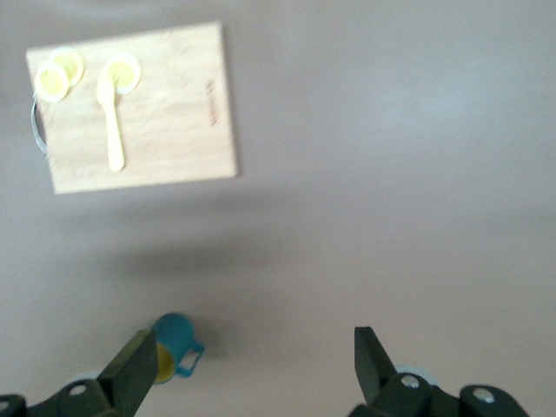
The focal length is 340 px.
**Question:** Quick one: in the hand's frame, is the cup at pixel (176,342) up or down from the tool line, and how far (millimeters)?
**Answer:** It's 204 millimeters down.

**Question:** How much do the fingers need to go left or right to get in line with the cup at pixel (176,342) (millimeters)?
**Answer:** About 156 millimeters left.

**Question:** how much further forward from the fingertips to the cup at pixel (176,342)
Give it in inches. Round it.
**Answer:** Something like 15 inches.

